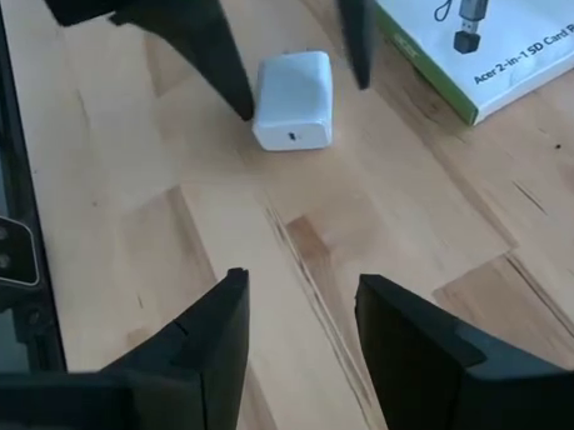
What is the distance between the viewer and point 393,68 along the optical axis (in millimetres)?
231

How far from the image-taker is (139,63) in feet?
0.924

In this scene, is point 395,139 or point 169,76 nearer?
point 395,139

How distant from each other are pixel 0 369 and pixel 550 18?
342 millimetres

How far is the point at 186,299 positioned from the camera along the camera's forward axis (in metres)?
0.208

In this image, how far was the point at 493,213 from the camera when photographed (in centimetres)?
19.0

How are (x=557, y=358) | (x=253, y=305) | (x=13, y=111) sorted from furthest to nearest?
(x=13, y=111)
(x=253, y=305)
(x=557, y=358)

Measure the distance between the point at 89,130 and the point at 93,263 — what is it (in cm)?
9.6

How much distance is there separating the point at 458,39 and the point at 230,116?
5.11 inches

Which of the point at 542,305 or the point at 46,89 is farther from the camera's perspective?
the point at 46,89

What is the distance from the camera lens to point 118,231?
0.233 metres

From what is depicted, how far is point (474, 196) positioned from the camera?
0.638ft

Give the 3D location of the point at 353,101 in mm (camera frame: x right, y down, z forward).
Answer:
(37, -63, 229)

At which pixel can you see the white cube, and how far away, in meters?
(294, 100), 0.205 meters

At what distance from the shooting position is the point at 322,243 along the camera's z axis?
8.00 inches

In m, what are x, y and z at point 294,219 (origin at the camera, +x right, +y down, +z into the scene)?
(0.004, 0.002, 0.211)

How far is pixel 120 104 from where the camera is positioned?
27.1 cm

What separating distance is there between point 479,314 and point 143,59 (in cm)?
26.1
